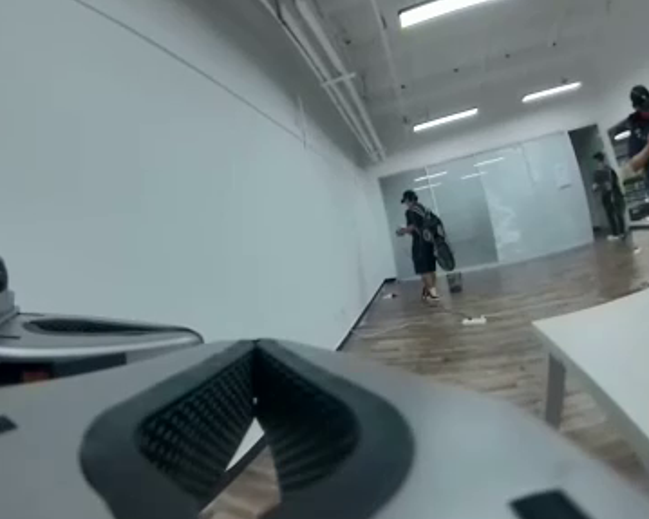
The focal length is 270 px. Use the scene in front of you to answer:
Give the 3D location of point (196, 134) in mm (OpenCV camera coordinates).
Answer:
(-624, -612, 1152)

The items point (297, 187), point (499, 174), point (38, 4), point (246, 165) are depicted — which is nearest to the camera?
point (38, 4)

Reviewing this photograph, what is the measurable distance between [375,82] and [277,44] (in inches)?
89.20

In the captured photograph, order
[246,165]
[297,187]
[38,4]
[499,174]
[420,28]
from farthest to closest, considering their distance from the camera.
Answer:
[499,174] > [420,28] > [297,187] > [246,165] > [38,4]

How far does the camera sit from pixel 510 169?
16.265 ft

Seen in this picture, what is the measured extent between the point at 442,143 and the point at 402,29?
9.241ft

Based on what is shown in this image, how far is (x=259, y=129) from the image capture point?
1.760 metres

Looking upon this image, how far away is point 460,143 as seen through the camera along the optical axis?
16.903ft

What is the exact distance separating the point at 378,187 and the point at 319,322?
13.848 ft

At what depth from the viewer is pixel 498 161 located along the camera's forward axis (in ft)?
16.450

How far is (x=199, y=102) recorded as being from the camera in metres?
1.189

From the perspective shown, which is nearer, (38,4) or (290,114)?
(38,4)

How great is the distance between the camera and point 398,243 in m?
5.843

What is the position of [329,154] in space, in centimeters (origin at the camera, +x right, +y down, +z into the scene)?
(10.5, -134.5, 340.7)

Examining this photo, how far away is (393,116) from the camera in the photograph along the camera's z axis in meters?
5.382

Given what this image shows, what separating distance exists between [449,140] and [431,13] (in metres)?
3.807

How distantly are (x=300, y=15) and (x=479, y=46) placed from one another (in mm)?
3503

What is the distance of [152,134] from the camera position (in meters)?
0.905

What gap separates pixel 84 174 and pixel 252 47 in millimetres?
1942

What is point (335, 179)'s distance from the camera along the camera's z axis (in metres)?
3.417

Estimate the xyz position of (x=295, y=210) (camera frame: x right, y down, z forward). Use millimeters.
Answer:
(-225, -387, 2165)

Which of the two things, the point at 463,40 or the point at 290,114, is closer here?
the point at 290,114

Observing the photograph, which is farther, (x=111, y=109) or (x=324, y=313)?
(x=324, y=313)
